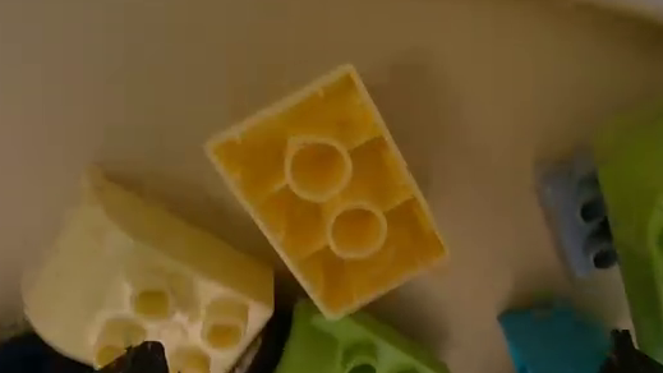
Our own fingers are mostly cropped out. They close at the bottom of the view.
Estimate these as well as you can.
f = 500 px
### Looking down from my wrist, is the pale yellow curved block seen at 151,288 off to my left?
yes

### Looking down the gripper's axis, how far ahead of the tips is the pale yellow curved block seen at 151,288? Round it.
Around 0.02 metres forward.

